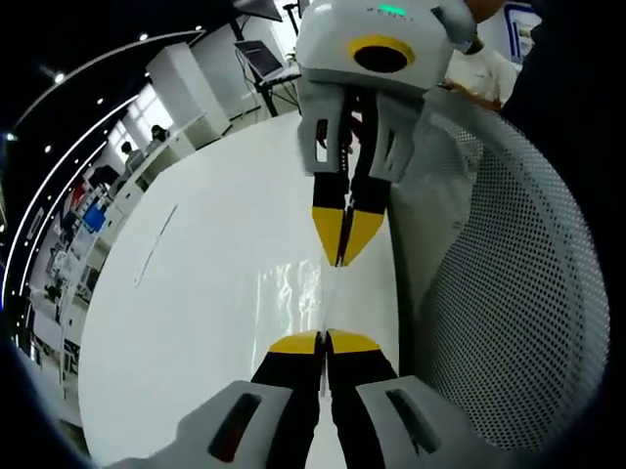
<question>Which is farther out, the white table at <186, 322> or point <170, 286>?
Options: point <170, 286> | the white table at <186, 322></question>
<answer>point <170, 286></answer>
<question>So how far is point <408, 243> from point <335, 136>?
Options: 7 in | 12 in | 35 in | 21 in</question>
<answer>7 in</answer>
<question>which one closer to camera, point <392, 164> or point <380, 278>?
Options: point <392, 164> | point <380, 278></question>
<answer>point <392, 164></answer>
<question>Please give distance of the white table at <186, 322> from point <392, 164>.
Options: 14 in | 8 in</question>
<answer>14 in</answer>
